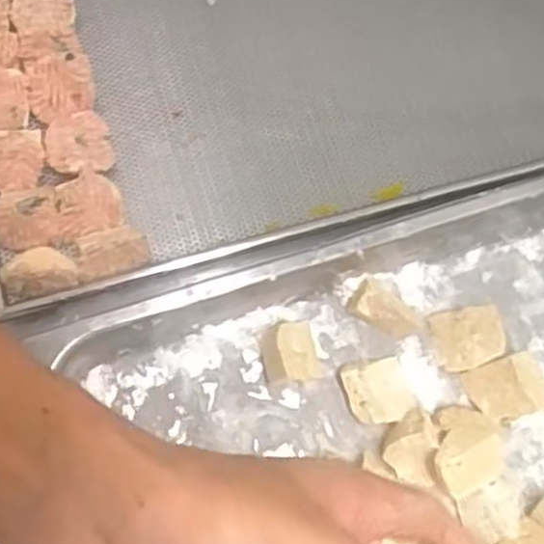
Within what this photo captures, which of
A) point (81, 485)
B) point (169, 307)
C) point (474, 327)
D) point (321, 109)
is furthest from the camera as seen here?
point (321, 109)

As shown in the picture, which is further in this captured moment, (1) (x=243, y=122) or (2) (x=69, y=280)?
(1) (x=243, y=122)

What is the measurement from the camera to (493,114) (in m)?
0.710

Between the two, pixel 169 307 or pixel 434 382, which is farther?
pixel 434 382

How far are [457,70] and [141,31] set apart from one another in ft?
0.972

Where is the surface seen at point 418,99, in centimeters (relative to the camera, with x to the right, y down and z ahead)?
(13.2, -15.8, 69.8)

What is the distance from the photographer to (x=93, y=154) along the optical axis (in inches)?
24.62

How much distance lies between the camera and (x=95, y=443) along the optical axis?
0.257m

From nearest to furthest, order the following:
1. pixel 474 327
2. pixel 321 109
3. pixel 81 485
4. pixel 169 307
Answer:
1. pixel 81 485
2. pixel 169 307
3. pixel 474 327
4. pixel 321 109

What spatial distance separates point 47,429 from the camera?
26.4 cm

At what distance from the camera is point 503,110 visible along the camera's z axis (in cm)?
71.3

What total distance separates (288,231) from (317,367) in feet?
0.362

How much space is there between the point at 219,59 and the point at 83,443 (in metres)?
0.502

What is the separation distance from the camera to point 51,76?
2.066ft

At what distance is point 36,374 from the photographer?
28.0 cm

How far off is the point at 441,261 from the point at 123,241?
26.6 cm

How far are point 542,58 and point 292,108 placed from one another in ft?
0.815

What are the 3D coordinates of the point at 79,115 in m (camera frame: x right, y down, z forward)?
(-0.165, -0.134, 0.636)

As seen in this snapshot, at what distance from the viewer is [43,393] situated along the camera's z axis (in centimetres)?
27.5

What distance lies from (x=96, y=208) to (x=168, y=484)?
39.9 cm

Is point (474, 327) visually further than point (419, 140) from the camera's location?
No

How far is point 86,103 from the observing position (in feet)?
2.112

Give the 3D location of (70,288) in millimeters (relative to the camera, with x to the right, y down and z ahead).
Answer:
(-158, 13, 593)
